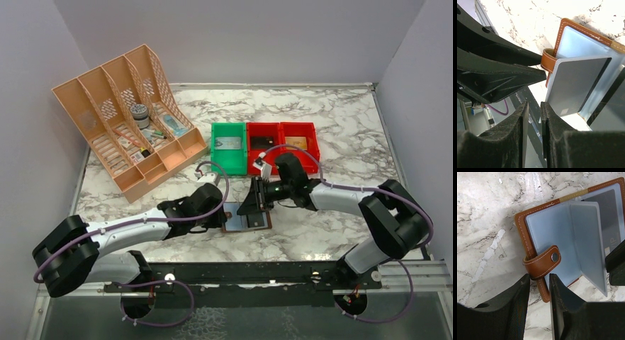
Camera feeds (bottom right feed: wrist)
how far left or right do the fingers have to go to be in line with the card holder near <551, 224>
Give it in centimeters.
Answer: 1.2 centimeters right
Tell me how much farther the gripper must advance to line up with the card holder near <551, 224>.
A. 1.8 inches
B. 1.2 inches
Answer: A. 1.8 inches
